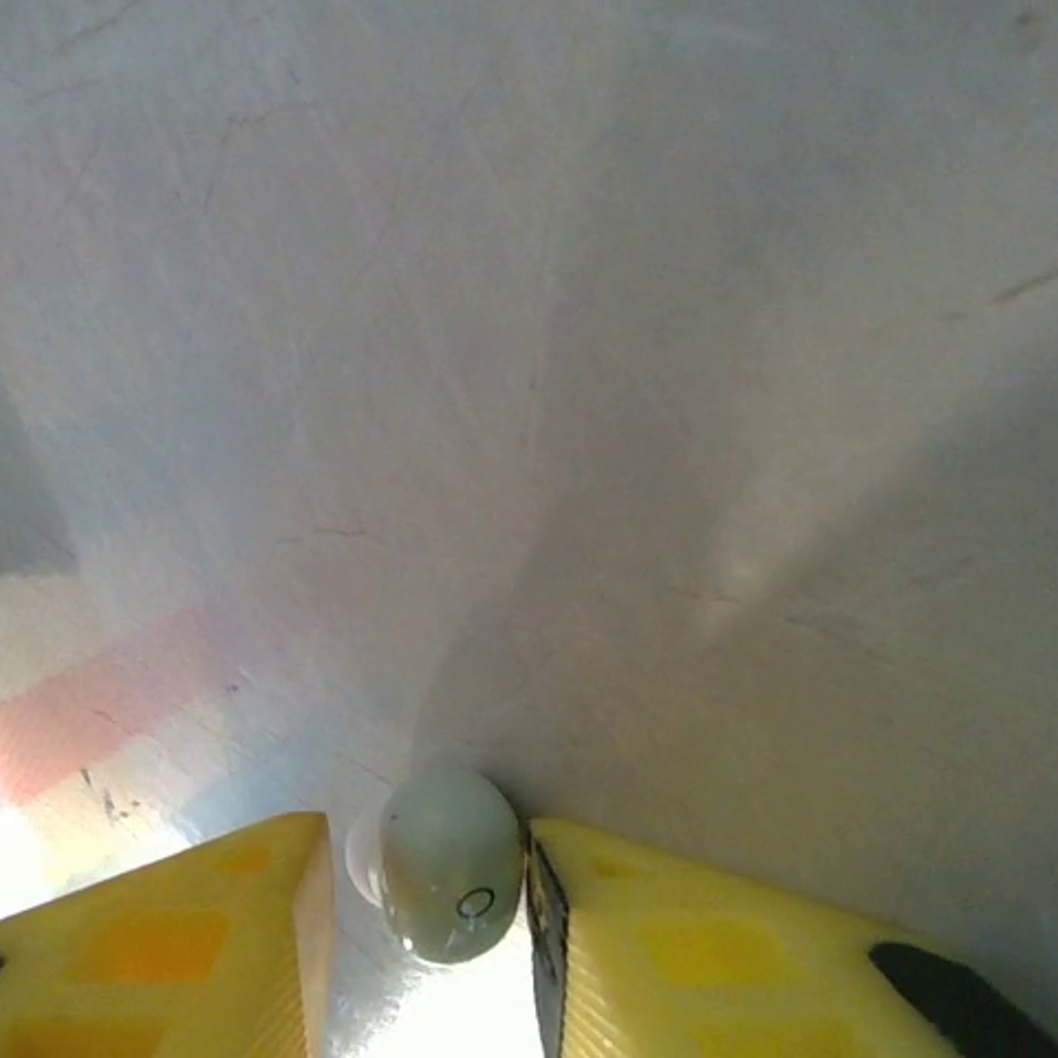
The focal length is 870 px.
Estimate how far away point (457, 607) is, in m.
0.087
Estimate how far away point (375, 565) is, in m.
0.093
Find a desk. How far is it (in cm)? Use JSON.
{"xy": [605, 331], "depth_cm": 6.3}
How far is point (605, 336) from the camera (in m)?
0.063
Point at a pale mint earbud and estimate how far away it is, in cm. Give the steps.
Location: (450, 871)
Opposite edges: (390, 794), (506, 933)
Size in the image = √((506 − 390)² + (933 − 794)²) = 181 px
Physical size ≈ 1.9 cm
Distance from the camera = focal length × physical size ÷ size in the image = 870 × 1.9 ÷ 181 = 9.1 cm
